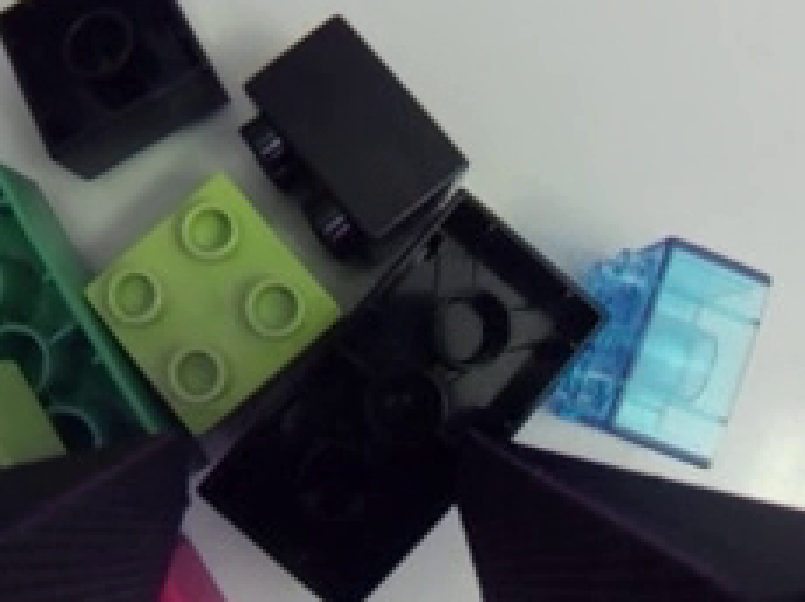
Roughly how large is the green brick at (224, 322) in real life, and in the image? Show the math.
Real span ≈ 3.0 cm
Edge pixels: (148, 232), (271, 376)
Apparent span = sqrt((271 - 148)^2 + (376 - 232)^2) = 189 px
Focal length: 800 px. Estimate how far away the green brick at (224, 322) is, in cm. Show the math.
Distance = focal length * real span / apparent span = 800 * 3.0 / 189 = 12.7 cm
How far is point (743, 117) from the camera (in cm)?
14.4
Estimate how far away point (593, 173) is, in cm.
14.5
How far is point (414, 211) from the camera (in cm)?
11.7
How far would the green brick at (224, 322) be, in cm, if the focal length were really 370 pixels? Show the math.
Distance = focal length * real span / apparent span = 370 * 3.0 / 189 = 5.9 cm
